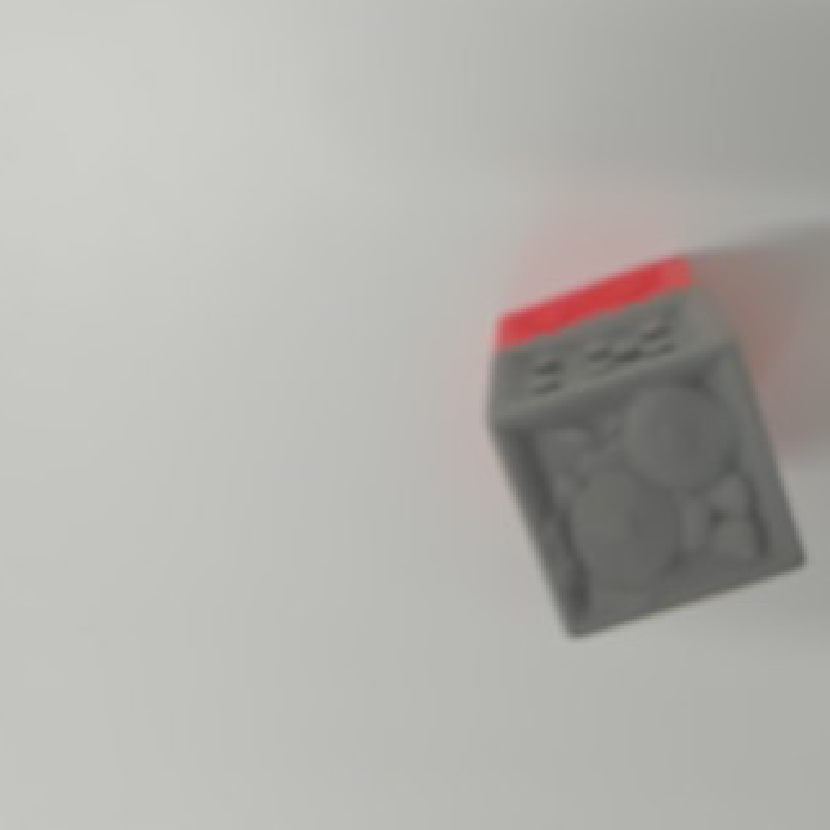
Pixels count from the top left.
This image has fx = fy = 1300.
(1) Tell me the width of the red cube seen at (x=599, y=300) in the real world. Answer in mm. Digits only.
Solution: 52
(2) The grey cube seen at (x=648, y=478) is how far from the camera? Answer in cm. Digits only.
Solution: 27.5
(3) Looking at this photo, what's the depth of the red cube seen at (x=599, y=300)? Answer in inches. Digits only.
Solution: 13.8
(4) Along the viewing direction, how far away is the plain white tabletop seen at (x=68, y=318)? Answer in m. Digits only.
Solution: 0.378
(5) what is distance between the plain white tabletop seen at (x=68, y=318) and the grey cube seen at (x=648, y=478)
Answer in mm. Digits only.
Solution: 192
